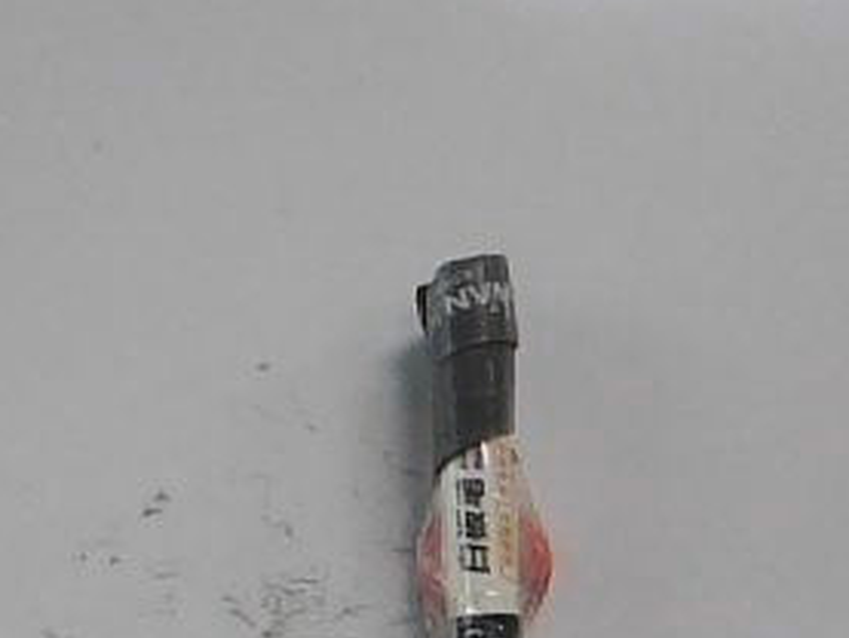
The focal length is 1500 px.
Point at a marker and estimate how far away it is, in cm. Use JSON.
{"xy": [482, 547], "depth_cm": 31.5}
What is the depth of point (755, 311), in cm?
35.1
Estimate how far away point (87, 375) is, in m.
0.352
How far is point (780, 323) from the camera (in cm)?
35.0
